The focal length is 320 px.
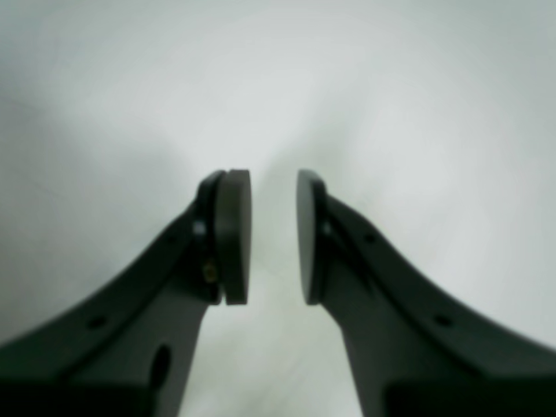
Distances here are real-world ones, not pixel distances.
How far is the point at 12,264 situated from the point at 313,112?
0.26m

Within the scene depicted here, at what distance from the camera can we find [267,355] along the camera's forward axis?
0.23 metres

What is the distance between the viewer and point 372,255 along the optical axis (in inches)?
2.92

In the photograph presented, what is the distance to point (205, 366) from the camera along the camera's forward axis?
0.22 metres

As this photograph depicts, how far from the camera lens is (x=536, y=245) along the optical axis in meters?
0.28

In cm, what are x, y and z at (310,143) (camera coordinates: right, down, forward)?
(2.8, -5.6, 27.7)

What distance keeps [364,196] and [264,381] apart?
0.534ft

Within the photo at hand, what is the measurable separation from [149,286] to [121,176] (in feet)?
0.68

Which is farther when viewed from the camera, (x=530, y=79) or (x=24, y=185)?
(x=530, y=79)

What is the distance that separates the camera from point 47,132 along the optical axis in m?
0.25

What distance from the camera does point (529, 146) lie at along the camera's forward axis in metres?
0.31

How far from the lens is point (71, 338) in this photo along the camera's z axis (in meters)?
0.05

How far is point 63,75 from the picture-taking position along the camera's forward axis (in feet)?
0.87

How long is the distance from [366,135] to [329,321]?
16.3 cm

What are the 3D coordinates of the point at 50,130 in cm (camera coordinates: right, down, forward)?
(-18.2, -6.3, 24.9)

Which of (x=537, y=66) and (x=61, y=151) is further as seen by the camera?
(x=537, y=66)

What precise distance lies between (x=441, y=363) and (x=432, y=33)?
37.1 centimetres

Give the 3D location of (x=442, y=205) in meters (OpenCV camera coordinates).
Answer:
(0.142, -0.003, 0.277)

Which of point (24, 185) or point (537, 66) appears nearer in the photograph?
point (24, 185)

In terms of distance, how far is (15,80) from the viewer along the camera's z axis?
0.26 m

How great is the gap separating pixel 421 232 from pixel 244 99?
190 mm
